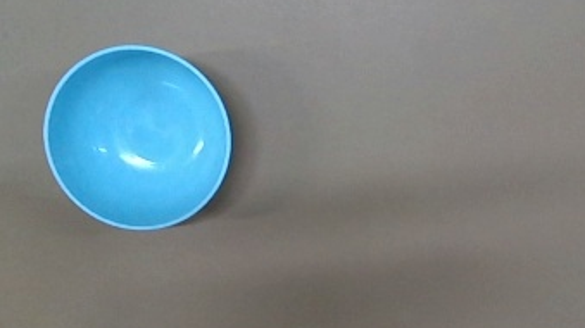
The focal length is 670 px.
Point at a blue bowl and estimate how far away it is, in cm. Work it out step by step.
Pixel: (135, 132)
Opposite edges: (45, 137), (230, 137)
Size in pixels = 230 - 45 = 185 px
Actual size: about 13.2 cm
Depth = focal length * actual size / size in pixels = 670 * 13.2 / 185 = 47.8 cm
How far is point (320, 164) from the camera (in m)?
0.538
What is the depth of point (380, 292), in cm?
55.8
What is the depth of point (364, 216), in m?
0.546
